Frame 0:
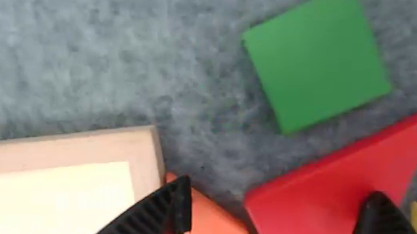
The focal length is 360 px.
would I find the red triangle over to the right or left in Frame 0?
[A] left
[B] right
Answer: [B]
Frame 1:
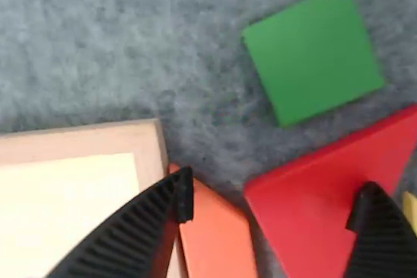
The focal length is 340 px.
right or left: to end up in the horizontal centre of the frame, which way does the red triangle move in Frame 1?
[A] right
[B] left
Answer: [B]
